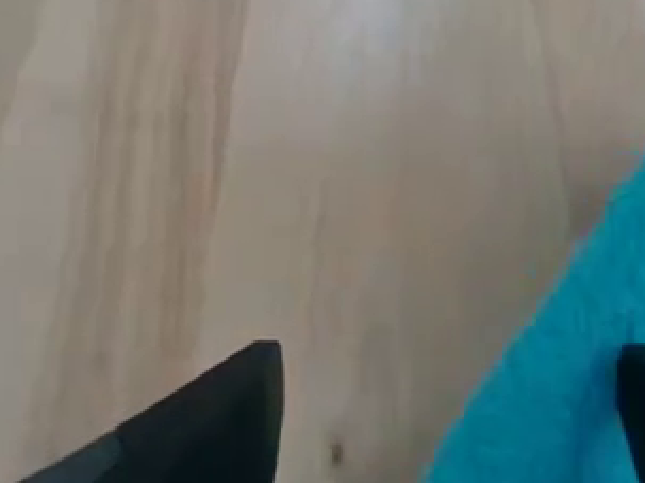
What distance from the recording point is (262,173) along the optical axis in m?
0.170

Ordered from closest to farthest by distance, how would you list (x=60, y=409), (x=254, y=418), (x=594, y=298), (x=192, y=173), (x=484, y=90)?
1. (x=254, y=418)
2. (x=594, y=298)
3. (x=60, y=409)
4. (x=192, y=173)
5. (x=484, y=90)

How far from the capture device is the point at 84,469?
66 mm

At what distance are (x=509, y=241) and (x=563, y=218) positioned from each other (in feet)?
0.069

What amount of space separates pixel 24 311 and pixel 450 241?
0.316 ft

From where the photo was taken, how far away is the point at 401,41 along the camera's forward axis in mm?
207

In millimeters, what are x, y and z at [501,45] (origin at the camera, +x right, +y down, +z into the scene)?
(58, -63, 219)

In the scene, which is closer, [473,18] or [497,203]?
[497,203]

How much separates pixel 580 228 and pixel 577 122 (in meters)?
0.041

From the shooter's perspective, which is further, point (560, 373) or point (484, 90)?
point (484, 90)

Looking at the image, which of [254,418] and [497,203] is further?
[497,203]

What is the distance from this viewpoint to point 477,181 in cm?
18.6

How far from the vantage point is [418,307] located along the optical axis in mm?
160

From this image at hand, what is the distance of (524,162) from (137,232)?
4.24 inches

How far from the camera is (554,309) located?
11.0cm

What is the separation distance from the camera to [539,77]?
0.216 metres

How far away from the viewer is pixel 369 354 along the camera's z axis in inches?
5.95

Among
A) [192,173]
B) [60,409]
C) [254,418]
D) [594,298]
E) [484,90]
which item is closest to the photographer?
[254,418]

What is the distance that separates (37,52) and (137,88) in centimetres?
2.4

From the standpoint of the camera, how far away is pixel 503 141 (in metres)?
0.196

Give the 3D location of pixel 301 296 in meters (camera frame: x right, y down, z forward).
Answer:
(-0.004, 0.012, 0.155)

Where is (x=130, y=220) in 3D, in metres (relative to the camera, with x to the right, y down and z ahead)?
(-0.041, -0.004, 0.155)
